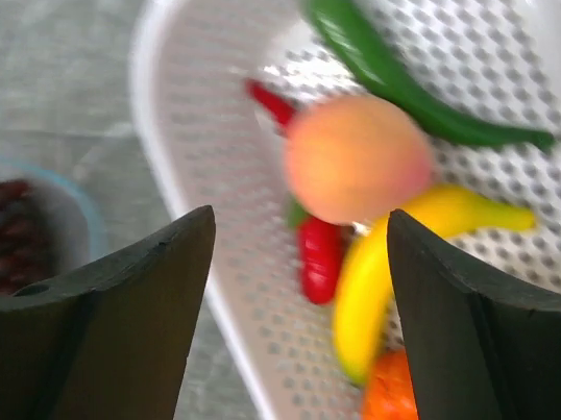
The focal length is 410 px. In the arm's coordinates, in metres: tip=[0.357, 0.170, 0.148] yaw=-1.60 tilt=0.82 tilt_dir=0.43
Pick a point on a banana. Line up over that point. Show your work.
Banana: pixel (452, 211)
Going straight down, the gripper lands at: (355, 186)
Error right in the picture ≈ 0.041 m
Error up in the picture ≈ -0.019 m
Picture right, in the arm's axes = (cos(yaw), sin(yaw)) = (cos(-1.60), sin(-1.60)) = (-0.029, -1.000)
Picture up, in the arm's axes = (-sin(yaw), cos(yaw)) = (1.000, -0.029)
Move = error right × picture right + error up × picture up = 0.041 × (-0.029, -1.000) + (-0.019) × (1.000, -0.029) = (-0.020, -0.040) m
Goal = tip + move = (0.357, 0.170) + (-0.020, -0.040) = (0.337, 0.130) m
Length of the move = √((-0.020)² + (-0.040)²) = 0.045 m
Already lined up (within 0.02 m)? 0.045 ≥ 0.02, so no
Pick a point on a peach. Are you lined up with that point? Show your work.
Peach: pixel (359, 156)
Going straight down, the gripper lands at: (355, 186)
Error right in the picture ≈ 0.002 m
Error up in the picture ≈ 0.015 m
Picture right, in the arm's axes = (cos(yaw), sin(yaw)) = (cos(-1.60), sin(-1.60)) = (-0.029, -1.000)
Picture up, in the arm's axes = (-sin(yaw), cos(yaw)) = (1.000, -0.029)
Move = error right × picture right + error up × picture up = 0.002 × (-0.029, -1.000) + 0.015 × (1.000, -0.029) = (0.015, -0.002) m
Goal = tip + move = (0.357, 0.170) + (0.015, -0.002) = (0.372, 0.168) m
Length of the move = √(0.015² + (-0.002)²) = 0.015 m
Lined up (within 0.02 m)? 0.015 < 0.02, so yes
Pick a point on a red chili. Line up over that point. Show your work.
Red chili: pixel (319, 238)
Going straight down, the gripper lands at: (355, 186)
Error right in the picture ≈ -0.039 m
Error up in the picture ≈ -0.045 m
Picture right, in the arm's axes = (cos(yaw), sin(yaw)) = (cos(-1.60), sin(-1.60)) = (-0.029, -1.000)
Picture up, in the arm's axes = (-sin(yaw), cos(yaw)) = (1.000, -0.029)
Move = error right × picture right + error up × picture up = -0.039 × (-0.029, -1.000) + (-0.045) × (1.000, -0.029) = (-0.044, 0.040) m
Goal = tip + move = (0.357, 0.170) + (-0.044, 0.040) = (0.313, 0.210) m
Length of the move = √((-0.044)² + 0.040²) = 0.059 m
Already lined up (within 0.02 m)? 0.059 ≥ 0.02, so no
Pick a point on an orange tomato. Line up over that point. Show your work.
Orange tomato: pixel (389, 391)
Going straight down, the gripper lands at: (355, 186)
Error right in the picture ≈ 0.014 m
Error up in the picture ≈ -0.126 m
Picture right, in the arm's axes = (cos(yaw), sin(yaw)) = (cos(-1.60), sin(-1.60)) = (-0.029, -1.000)
Picture up, in the arm's axes = (-sin(yaw), cos(yaw)) = (1.000, -0.029)
Move = error right × picture right + error up × picture up = 0.014 × (-0.029, -1.000) + (-0.126) × (1.000, -0.029) = (-0.126, -0.010) m
Goal = tip + move = (0.357, 0.170) + (-0.126, -0.010) = (0.231, 0.160) m
Length of the move = √((-0.126)² + (-0.010)²) = 0.126 m
Already lined up (within 0.02 m)? 0.126 ≥ 0.02, so no
